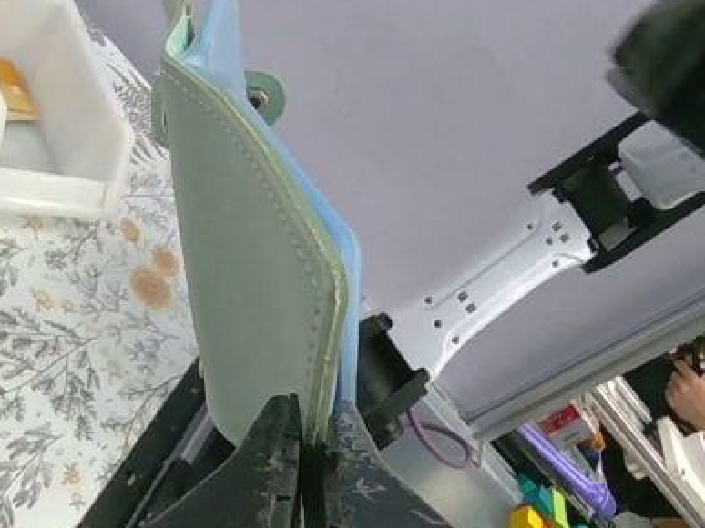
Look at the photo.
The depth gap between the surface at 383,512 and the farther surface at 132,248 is 0.55 m.
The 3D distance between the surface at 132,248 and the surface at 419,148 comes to 0.32 m.
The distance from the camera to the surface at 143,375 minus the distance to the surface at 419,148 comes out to -0.25 m.
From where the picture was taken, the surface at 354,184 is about 0.84 m away.
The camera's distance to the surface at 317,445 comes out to 0.12 m.
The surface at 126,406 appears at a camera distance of 0.53 m.
